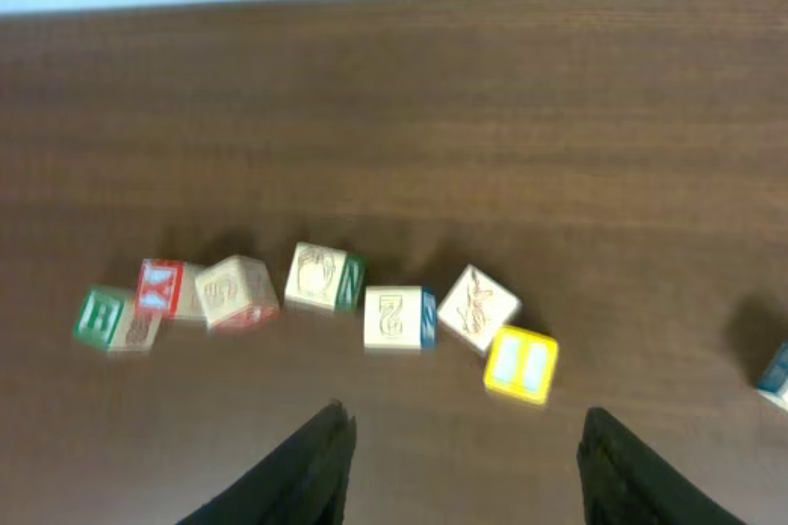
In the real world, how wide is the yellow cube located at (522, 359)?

approximately 3.0 cm

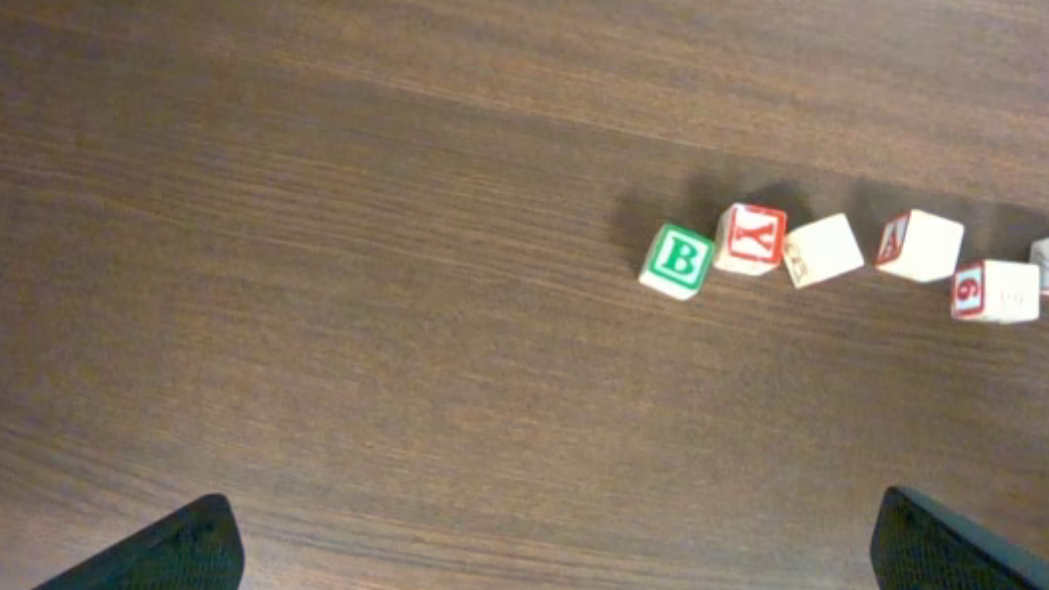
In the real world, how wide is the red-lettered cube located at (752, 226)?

approximately 3.5 cm

